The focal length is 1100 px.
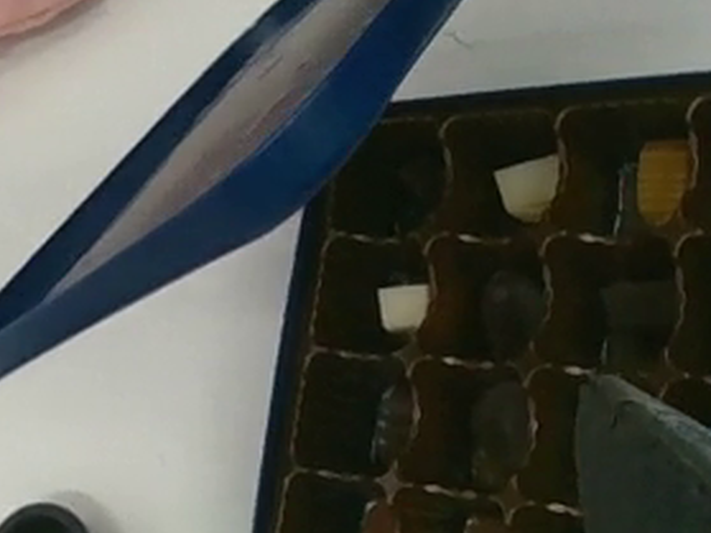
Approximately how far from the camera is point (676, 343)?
1.090 feet

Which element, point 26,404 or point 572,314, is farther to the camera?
point 26,404

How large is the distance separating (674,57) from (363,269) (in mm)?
135

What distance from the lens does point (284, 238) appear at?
0.481 metres

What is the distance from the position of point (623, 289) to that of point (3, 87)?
1.323 ft

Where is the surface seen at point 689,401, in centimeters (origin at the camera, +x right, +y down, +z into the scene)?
(9.6, 3.9, 33.0)

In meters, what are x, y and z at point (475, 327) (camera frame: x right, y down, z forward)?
(0.041, 0.021, 0.394)

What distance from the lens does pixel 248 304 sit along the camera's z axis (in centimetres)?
48.3

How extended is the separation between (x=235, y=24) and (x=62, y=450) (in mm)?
222

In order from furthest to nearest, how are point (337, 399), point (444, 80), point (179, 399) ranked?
1. point (179, 399)
2. point (444, 80)
3. point (337, 399)

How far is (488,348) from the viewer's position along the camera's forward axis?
0.393 metres

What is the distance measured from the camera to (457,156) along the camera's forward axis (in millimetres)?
394

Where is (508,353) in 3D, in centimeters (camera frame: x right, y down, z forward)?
(5.2, 3.0, 38.8)

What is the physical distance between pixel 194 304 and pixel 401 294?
137 millimetres

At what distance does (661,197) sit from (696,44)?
71 mm

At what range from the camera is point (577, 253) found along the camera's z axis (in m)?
0.361

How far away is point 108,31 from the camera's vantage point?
0.583m

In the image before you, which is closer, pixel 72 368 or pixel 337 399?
pixel 337 399

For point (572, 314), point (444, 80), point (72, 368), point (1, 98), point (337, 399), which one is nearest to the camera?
point (572, 314)

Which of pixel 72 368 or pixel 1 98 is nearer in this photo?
pixel 72 368

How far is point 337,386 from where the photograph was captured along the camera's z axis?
1.328 feet

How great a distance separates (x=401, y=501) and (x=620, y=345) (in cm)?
8.7

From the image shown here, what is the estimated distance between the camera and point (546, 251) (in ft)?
1.176
